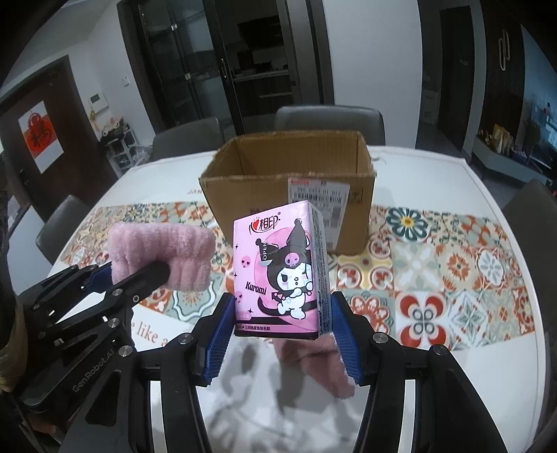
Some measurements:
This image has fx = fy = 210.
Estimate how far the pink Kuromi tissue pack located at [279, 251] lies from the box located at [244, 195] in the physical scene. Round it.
Between the box located at [244, 195] and the pink Kuromi tissue pack located at [279, 251], the distance is 0.18m.

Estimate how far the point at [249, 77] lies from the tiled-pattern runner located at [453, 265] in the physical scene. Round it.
Between the tiled-pattern runner located at [453, 265] and the point at [249, 77], the distance is 3.49m.

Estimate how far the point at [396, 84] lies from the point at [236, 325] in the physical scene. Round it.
Between the point at [236, 325] and the point at [396, 84], the distance is 1.49m.

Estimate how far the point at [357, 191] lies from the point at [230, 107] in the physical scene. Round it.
Between the point at [230, 107] and the point at [357, 191], the distance is 1.57m.

